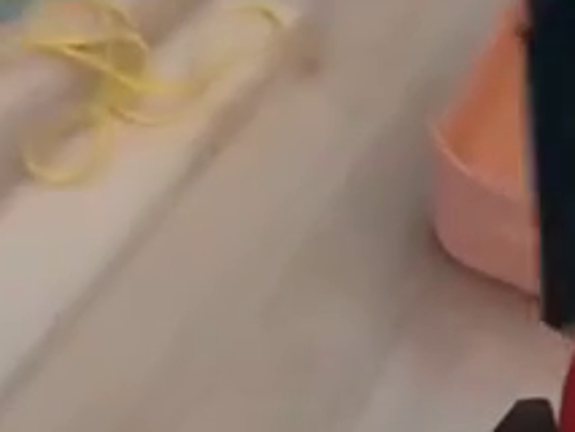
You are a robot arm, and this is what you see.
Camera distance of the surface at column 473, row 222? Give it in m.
0.279
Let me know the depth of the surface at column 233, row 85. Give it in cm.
36.0
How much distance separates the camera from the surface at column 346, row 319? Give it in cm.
29.5
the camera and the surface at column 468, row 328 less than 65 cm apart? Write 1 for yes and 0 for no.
1
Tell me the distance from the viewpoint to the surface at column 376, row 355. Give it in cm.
28.7
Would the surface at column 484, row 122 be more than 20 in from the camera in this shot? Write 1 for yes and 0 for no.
0
